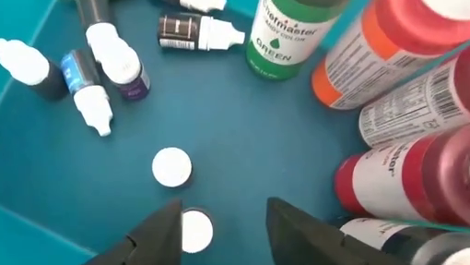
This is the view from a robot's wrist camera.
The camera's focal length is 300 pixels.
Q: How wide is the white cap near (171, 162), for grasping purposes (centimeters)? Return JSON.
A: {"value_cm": 1.7}
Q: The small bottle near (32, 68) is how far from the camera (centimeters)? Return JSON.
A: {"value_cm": 14.4}
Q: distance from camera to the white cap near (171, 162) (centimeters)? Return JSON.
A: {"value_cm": 12.6}
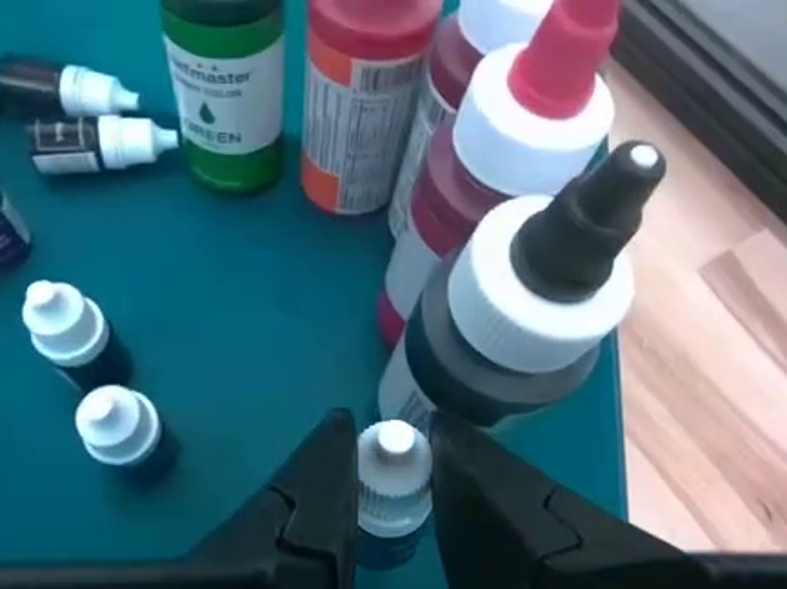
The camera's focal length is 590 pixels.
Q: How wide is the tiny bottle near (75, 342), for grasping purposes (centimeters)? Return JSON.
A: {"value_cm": 1.7}
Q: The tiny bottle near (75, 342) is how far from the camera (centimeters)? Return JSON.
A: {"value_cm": 14.5}
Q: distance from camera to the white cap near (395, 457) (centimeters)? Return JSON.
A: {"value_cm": 9.6}
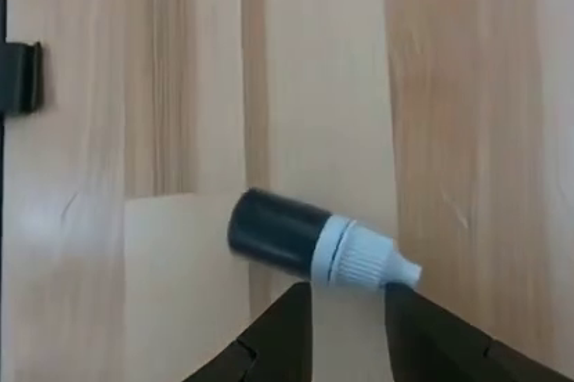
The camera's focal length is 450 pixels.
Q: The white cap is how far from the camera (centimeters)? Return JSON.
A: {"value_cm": 10.7}
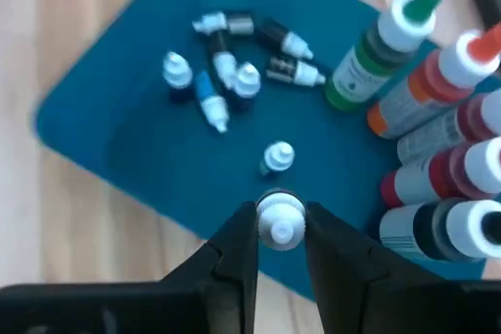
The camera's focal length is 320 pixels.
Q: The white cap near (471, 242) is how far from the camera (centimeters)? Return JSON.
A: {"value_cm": 14.6}
